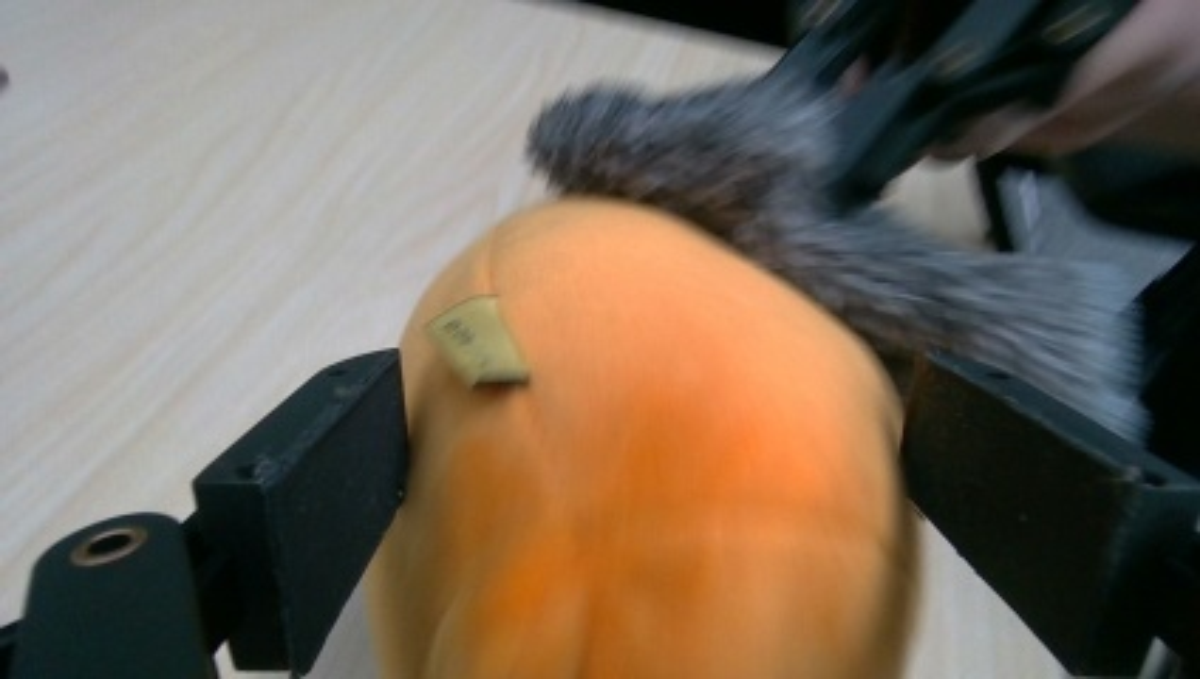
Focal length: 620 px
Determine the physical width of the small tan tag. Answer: Approximately 0.4 inches.
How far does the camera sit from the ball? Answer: Approximately 3.4 inches.
